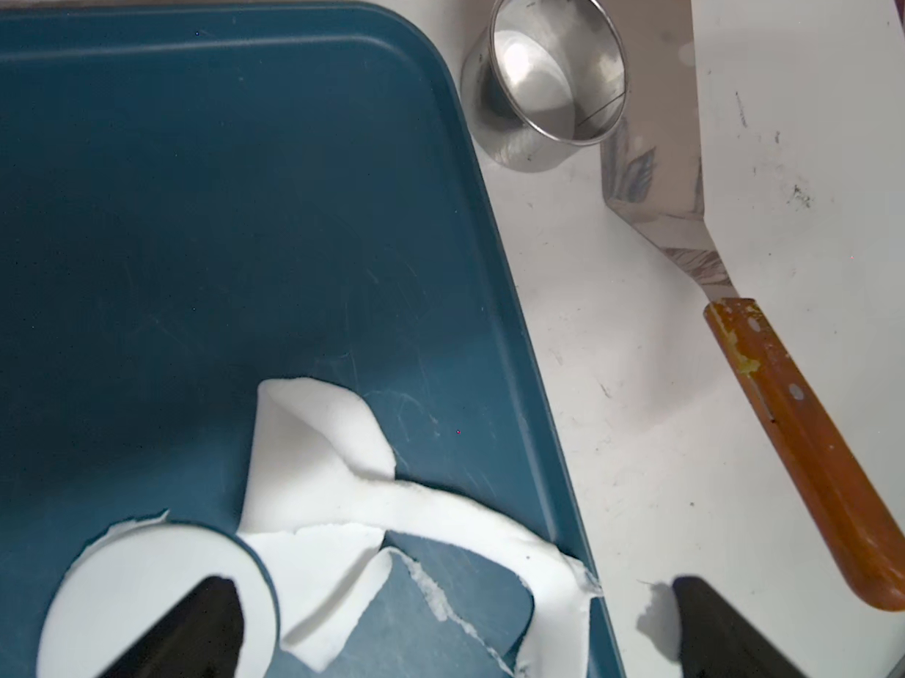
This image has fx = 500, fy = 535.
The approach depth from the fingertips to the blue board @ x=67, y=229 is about 3.5 inches.
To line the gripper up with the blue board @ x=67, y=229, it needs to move 4.9 inches left.
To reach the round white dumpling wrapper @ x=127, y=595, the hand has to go left.
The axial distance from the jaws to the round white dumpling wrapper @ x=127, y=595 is 1.4 inches.
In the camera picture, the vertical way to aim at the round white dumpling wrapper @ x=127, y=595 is down.
